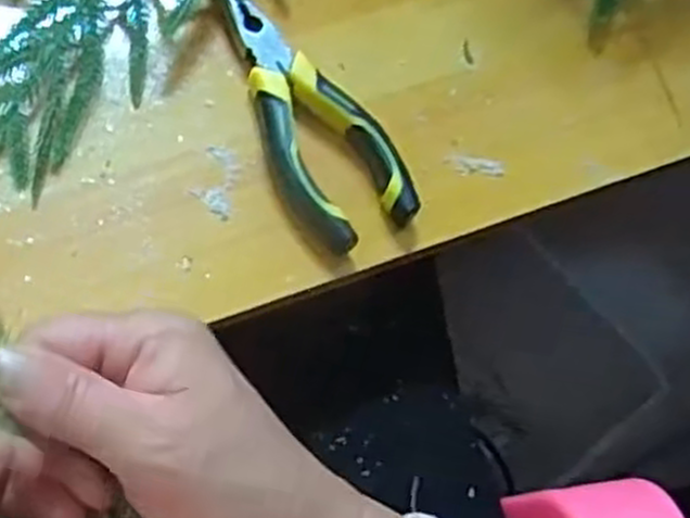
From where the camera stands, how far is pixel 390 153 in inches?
16.08

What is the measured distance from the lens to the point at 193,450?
218mm

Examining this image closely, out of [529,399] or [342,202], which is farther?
[529,399]

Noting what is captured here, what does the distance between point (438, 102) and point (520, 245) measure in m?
0.51

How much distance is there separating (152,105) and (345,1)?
11.8 centimetres

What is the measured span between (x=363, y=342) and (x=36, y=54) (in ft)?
0.71

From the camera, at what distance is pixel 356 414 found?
430mm

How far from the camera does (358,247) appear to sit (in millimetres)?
404

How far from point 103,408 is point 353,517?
0.08 m

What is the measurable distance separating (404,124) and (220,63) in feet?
0.30

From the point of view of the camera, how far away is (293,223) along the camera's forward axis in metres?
0.40

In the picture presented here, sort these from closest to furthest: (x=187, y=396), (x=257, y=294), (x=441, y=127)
(x=187, y=396)
(x=257, y=294)
(x=441, y=127)

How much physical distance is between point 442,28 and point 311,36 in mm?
68

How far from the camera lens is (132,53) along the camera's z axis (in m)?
0.41

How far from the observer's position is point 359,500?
0.24m

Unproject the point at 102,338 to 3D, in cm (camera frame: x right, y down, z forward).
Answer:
(-7.0, 2.2, 23.8)

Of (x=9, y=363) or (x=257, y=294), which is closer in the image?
(x=9, y=363)

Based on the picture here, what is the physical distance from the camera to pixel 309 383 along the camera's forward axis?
1.445 feet

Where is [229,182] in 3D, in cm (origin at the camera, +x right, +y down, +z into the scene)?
(-5.5, -3.5, 39.9)

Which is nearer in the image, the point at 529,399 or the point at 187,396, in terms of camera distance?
the point at 187,396

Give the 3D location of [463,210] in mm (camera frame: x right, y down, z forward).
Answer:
(51, -21, 426)

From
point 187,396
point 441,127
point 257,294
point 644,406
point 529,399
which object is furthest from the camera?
point 529,399

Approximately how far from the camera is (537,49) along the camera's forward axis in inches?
18.57
